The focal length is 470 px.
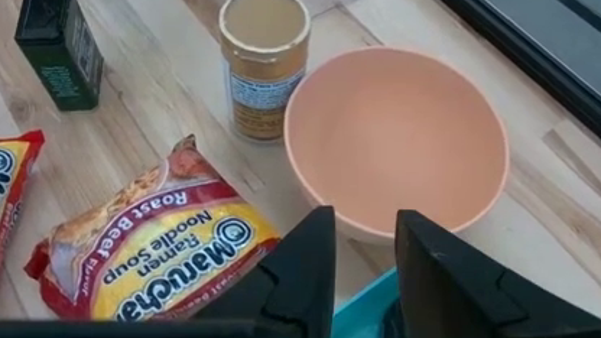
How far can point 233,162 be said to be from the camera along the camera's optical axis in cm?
37.0

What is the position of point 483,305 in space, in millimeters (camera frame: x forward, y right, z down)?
(62, 25, 18)

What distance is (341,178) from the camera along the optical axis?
0.36 meters

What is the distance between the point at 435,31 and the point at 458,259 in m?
0.42

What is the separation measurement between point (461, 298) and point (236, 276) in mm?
227

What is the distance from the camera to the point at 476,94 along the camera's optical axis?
0.33m

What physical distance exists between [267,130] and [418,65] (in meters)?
0.12

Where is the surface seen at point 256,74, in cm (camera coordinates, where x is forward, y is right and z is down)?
(29.9, -2.8, -6.0)

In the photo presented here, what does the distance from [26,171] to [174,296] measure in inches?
6.06

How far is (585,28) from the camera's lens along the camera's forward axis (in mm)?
1758

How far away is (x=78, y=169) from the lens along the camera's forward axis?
1.178 feet

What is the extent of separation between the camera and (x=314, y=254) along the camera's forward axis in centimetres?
7.9

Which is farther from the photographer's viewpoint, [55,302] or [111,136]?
[111,136]

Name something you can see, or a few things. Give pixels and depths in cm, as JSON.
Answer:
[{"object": "peach bowl", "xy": [398, 137], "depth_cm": 36.8}]

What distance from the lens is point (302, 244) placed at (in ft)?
0.27

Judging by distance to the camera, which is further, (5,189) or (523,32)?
(523,32)

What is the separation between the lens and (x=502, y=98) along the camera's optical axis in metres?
0.42

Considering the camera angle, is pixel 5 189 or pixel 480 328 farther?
pixel 5 189
